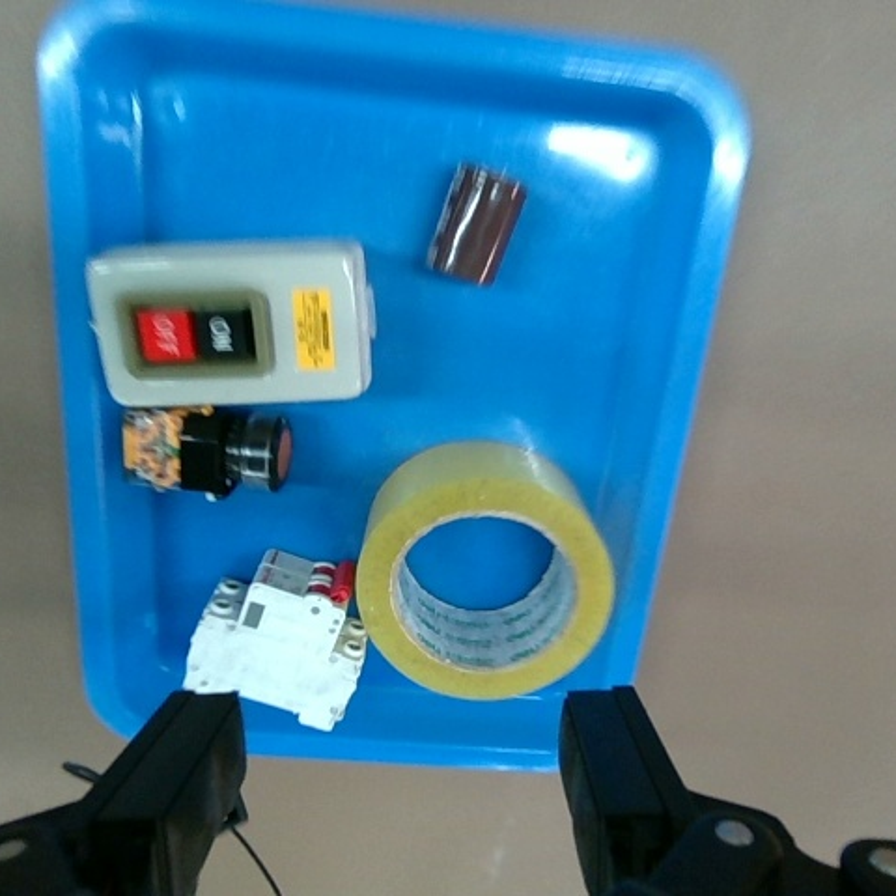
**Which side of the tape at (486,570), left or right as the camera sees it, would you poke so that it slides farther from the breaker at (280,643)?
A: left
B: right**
A: left

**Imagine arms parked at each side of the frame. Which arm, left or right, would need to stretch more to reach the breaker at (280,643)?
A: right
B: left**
A: right

